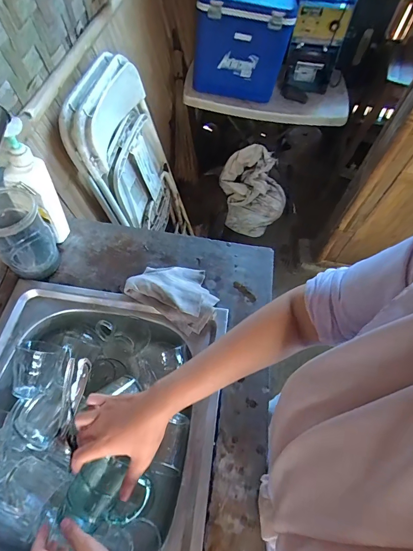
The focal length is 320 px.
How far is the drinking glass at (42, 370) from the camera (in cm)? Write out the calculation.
Opposite edges: (29, 340), (29, 399)
True size: about 10.1 cm
Size in the image = 399 - 340 = 59 px
Distance from the camera = focal length * true size / size in the image = 320 * 10.1 / 59 = 54.8 cm
